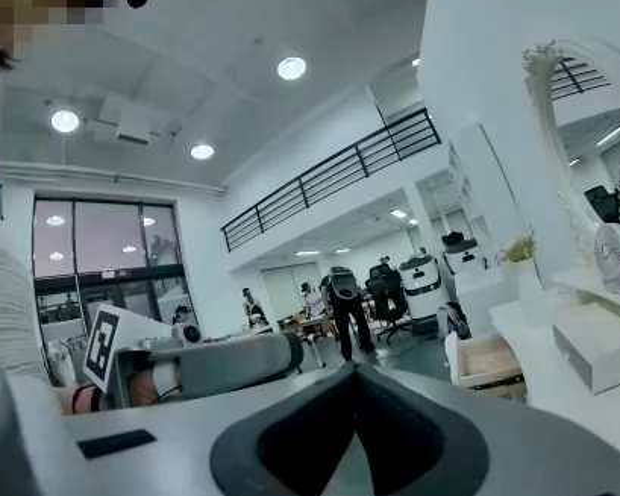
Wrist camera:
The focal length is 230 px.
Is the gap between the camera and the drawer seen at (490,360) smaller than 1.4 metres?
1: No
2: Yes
2
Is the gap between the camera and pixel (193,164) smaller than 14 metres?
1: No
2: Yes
2
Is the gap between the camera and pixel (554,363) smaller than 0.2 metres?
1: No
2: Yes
1
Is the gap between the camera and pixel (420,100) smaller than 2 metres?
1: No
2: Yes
1
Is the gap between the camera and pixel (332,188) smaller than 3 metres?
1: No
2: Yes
1
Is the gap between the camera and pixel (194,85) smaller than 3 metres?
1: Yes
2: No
2
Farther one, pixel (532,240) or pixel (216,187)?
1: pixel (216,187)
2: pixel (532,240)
1
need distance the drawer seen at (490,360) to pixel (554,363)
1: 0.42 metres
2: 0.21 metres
1
